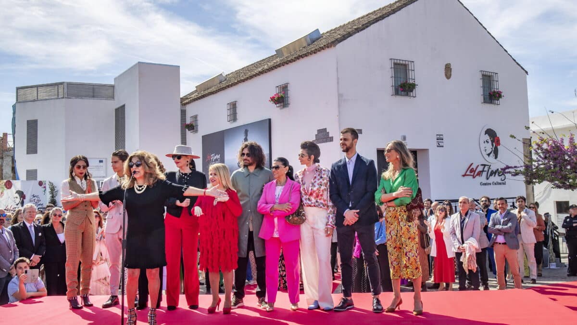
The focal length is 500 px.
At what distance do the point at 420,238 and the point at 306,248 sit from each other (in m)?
4.01

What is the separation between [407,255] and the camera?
17.7 ft

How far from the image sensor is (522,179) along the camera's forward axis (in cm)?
1717

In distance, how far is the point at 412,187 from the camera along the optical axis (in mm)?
5391

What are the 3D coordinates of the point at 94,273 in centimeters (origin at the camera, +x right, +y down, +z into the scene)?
(-327, 187, 849)

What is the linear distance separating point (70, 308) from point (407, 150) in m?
4.37

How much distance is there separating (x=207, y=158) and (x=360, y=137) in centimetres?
833

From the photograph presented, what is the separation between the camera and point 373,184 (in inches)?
221

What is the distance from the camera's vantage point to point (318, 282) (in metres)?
5.72

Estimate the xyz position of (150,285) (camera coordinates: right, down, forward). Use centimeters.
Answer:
(-137, 122, 500)

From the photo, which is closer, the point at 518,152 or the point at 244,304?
the point at 244,304

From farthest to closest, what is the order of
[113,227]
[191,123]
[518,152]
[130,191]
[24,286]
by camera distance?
[191,123] > [518,152] > [24,286] > [113,227] > [130,191]

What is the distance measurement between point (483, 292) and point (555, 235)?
8.45m

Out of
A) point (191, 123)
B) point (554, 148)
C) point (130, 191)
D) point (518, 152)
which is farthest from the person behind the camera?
point (191, 123)

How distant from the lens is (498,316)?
524cm

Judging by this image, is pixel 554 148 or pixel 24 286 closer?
pixel 24 286

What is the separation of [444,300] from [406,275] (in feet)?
3.74

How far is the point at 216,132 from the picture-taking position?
1992 cm

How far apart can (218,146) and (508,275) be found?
11.8 meters

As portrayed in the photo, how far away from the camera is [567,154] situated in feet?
42.6

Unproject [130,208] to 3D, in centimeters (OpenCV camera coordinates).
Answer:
(-158, 46, 502)

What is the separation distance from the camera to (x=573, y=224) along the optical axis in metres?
11.8

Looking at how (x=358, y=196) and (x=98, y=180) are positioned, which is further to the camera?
(x=98, y=180)
